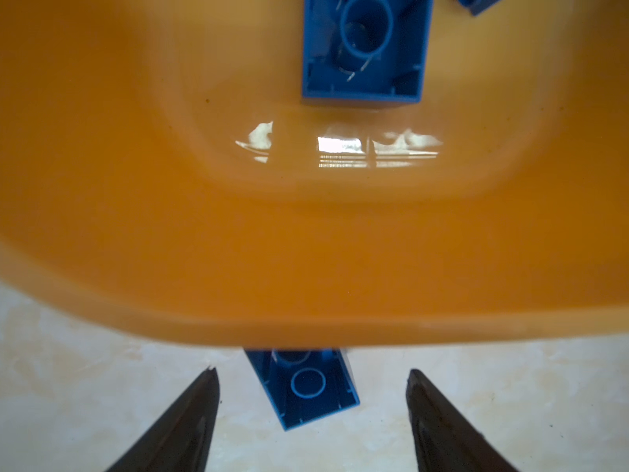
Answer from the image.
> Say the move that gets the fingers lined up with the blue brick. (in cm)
Slide 0.1 cm to the left and 1.5 cm down.
